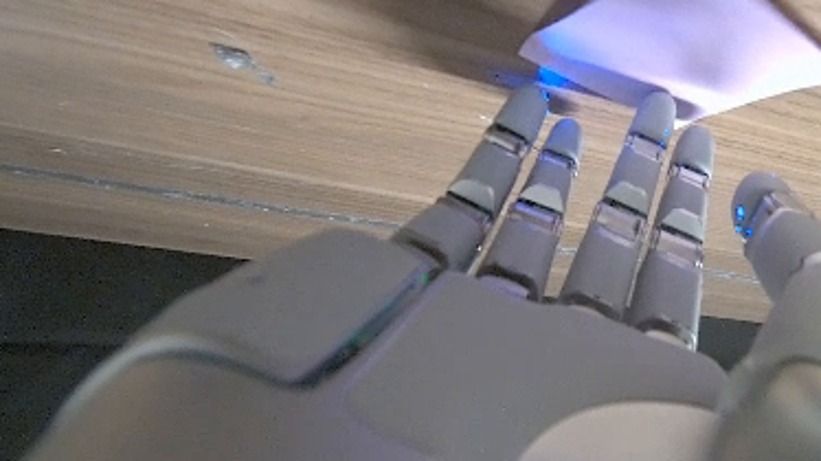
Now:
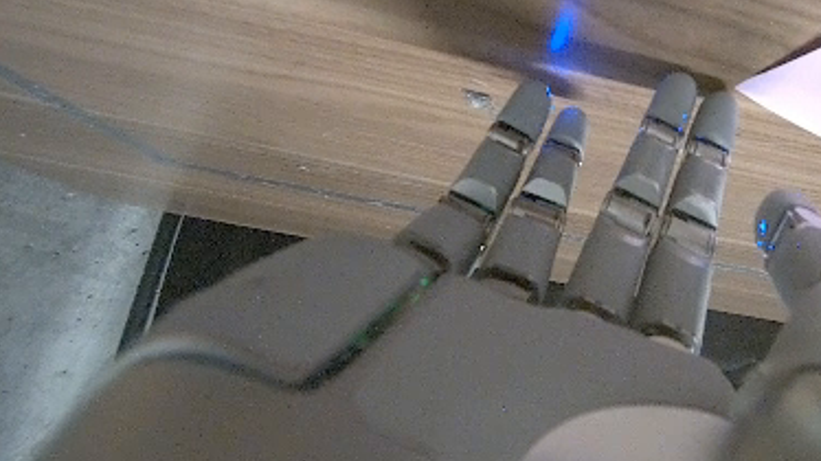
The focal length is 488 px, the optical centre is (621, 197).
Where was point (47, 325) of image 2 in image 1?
out of view
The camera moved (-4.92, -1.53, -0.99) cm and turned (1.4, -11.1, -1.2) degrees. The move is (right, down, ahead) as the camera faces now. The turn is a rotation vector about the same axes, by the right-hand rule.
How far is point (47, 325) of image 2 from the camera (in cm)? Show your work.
In image 1: out of view, so can't triangulate
Depth ≈ 83.5 cm
